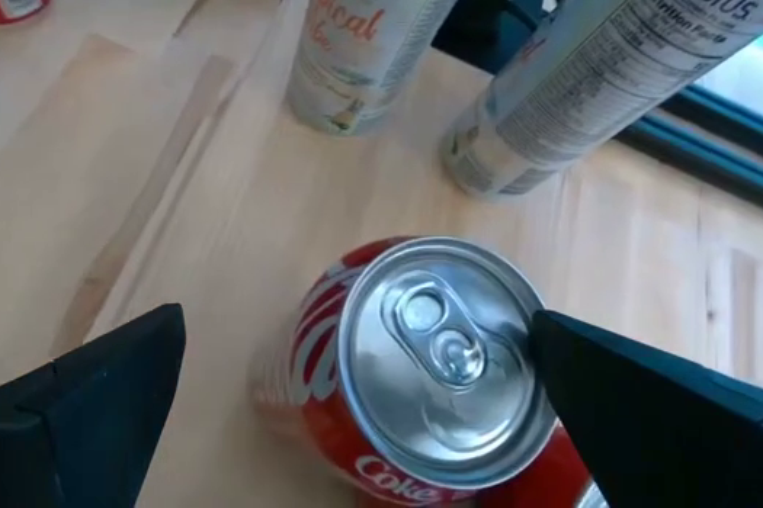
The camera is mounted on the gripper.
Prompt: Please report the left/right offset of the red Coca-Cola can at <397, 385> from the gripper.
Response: Approximately 0.006 metres right.

